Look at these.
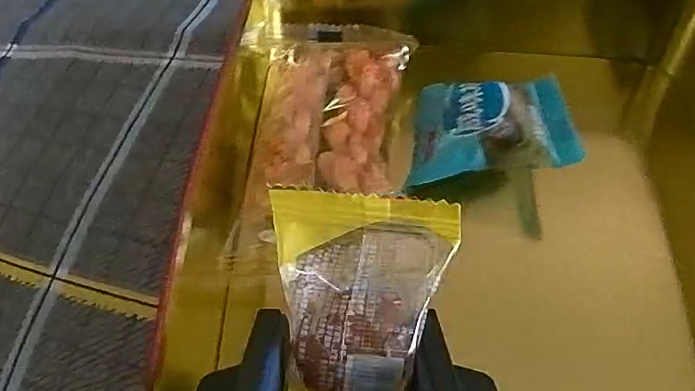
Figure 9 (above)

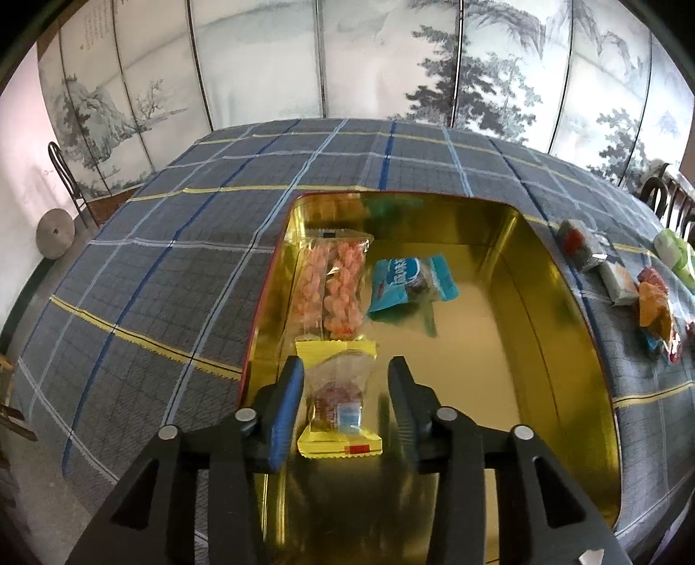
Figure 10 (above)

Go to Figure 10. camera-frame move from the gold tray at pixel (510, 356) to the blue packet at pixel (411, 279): 71 mm to the left, 51 mm up and 9 mm forward
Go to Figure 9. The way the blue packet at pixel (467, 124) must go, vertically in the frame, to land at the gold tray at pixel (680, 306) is down.
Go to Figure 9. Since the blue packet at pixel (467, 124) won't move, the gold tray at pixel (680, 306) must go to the left in the image to meet it.
